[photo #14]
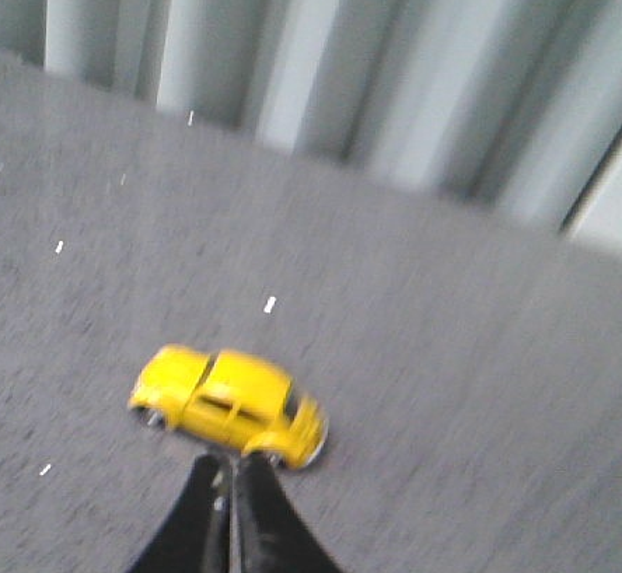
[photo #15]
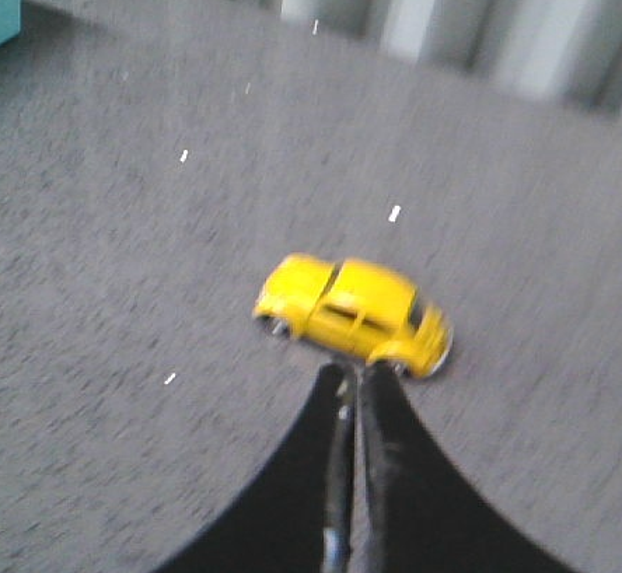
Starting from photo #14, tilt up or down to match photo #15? down
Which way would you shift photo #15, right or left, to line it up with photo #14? left
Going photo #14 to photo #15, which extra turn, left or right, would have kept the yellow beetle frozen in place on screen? right
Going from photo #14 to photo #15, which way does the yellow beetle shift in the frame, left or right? right
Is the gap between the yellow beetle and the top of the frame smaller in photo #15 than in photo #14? yes
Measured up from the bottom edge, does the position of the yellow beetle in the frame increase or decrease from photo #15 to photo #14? decrease
